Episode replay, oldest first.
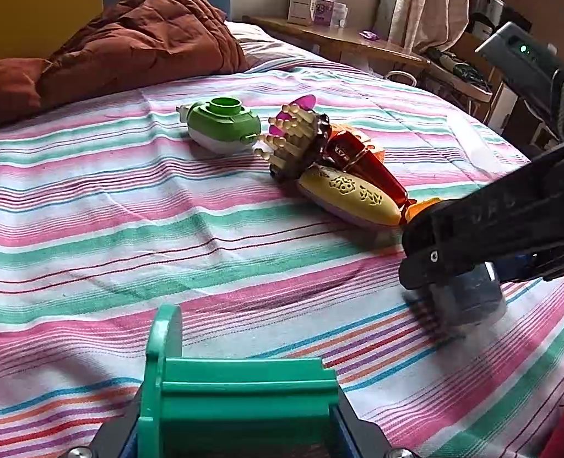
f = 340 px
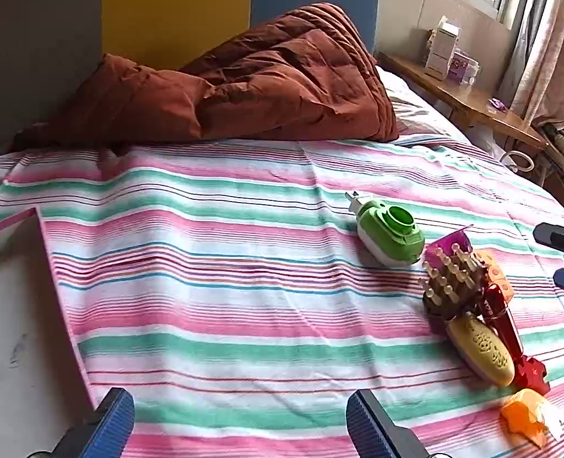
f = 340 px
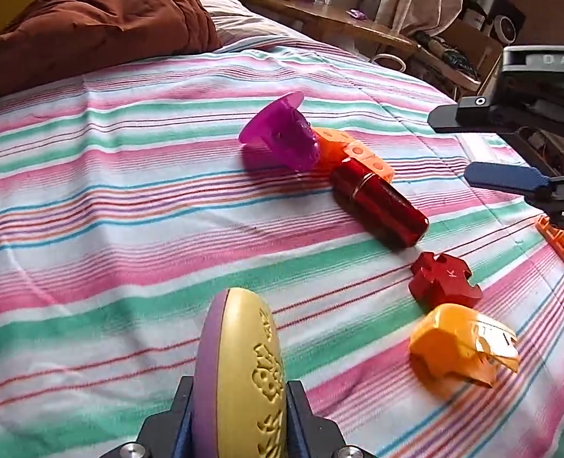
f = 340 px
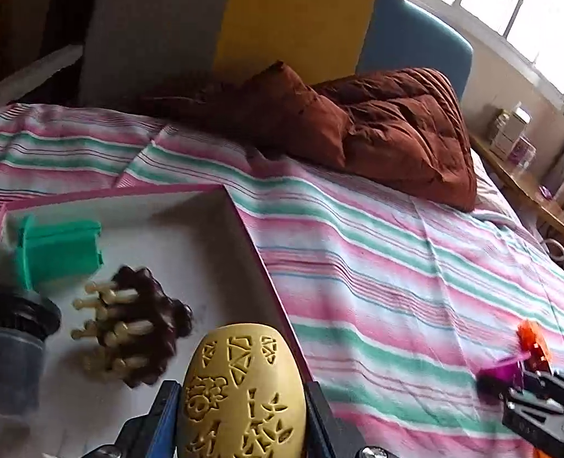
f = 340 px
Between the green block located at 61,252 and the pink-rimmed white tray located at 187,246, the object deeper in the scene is the pink-rimmed white tray.
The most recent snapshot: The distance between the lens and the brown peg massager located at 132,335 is 14 cm.
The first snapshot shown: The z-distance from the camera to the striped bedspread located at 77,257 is 16 cm.
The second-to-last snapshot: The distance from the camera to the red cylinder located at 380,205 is 20 cm.
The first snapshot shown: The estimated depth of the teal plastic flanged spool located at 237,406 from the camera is 8 cm.
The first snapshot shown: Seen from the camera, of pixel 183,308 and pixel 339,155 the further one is pixel 339,155.
